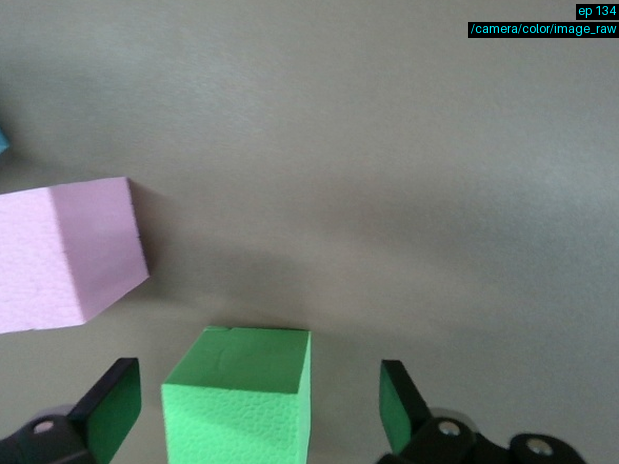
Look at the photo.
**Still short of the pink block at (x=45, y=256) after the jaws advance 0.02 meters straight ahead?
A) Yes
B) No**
B

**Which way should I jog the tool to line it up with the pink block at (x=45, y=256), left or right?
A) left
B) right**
A

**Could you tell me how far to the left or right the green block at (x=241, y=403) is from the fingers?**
0.008 meters to the left

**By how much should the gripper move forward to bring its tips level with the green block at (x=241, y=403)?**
0.006 meters

